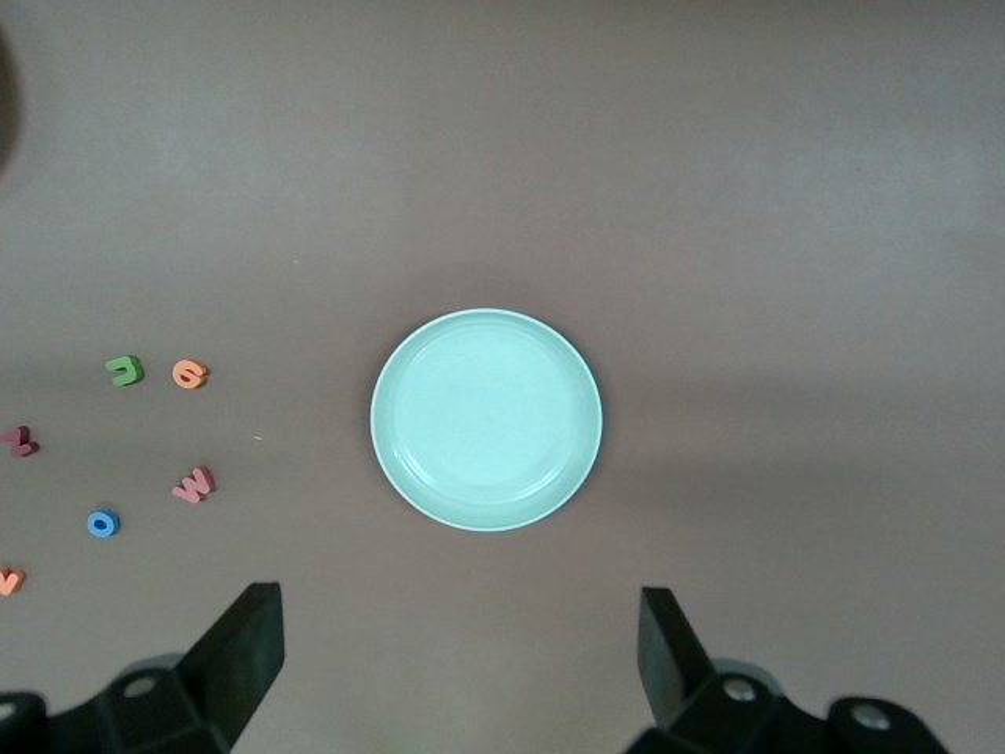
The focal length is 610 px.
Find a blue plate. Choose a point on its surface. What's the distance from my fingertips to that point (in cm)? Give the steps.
Where the fingertips would meet: pixel (466, 600), depth ≈ 16.4 cm
Blue plate: pixel (487, 420), depth ≈ 54.1 cm
Forward = object depth - fingertip depth = 54.1 - 16.4 = 37.7 cm
Right of the fingertips ≈ -0.6 cm
Down from the fingertips ≈ -2.4 cm
Total distance = √(forward² + right² + down²) = √(37.7² + (-0.6)² + (-2.4)²) = 37.8 cm
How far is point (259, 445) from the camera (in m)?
0.553
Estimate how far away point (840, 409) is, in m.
0.541
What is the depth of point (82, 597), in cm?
58.6
